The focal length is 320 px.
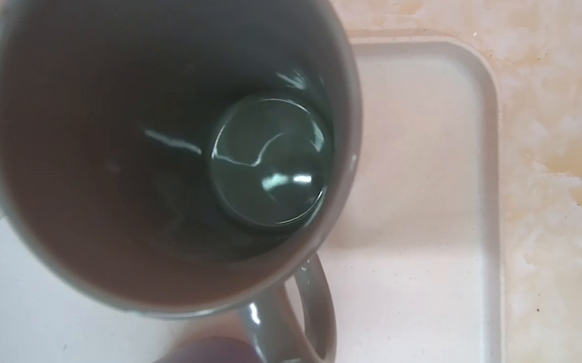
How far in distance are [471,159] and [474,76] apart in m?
0.042

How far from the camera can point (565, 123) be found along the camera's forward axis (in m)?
0.165

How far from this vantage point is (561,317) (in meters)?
0.161

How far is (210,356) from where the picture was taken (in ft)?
0.518

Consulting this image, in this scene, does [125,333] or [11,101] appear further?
[125,333]

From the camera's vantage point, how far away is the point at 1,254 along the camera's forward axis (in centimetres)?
20.7

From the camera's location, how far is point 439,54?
6.75 inches

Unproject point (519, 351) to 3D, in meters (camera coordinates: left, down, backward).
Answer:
(-0.134, 0.093, -0.164)

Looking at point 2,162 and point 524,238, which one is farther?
point 524,238

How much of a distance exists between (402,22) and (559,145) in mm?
112

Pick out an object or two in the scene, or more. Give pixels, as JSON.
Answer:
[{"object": "tall dark grey glazed mug", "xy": [104, 131]}]

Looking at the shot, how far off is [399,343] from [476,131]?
121mm

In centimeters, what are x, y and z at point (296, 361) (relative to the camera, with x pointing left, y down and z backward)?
(-0.2, 4.5, -8.4)

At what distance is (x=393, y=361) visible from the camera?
17.3cm

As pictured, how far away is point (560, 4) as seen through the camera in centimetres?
16.8

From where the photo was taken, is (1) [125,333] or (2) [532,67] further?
(1) [125,333]

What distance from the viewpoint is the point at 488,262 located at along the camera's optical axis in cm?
16.5

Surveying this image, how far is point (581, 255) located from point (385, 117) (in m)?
0.138
